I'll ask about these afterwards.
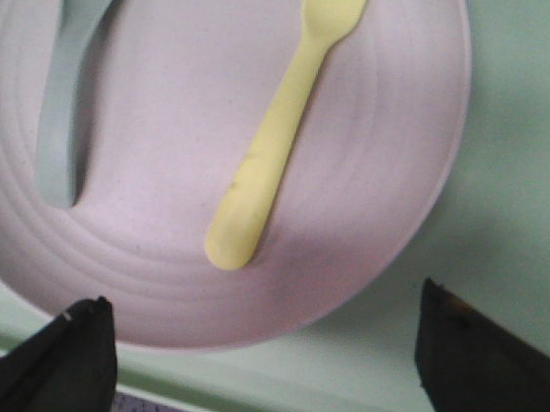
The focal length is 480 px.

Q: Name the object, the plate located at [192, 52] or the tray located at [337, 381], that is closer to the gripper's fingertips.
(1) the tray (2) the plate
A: 1
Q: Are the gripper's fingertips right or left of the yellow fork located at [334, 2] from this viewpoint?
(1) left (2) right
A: 1
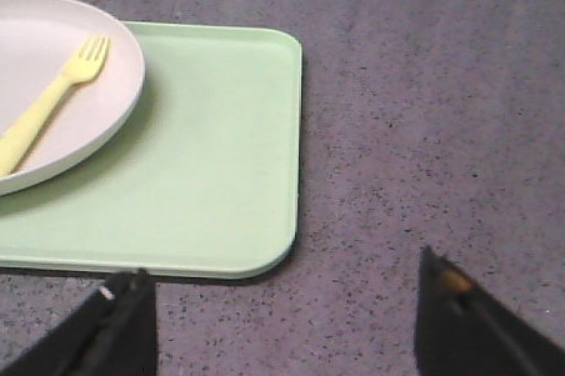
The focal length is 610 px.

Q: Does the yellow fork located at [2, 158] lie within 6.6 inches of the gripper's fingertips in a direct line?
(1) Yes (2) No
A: 2
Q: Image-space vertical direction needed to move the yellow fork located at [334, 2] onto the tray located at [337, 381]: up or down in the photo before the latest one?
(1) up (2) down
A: 2
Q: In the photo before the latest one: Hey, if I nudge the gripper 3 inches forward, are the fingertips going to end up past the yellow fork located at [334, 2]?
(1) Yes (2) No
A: 2
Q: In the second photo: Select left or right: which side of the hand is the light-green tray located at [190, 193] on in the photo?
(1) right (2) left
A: 2
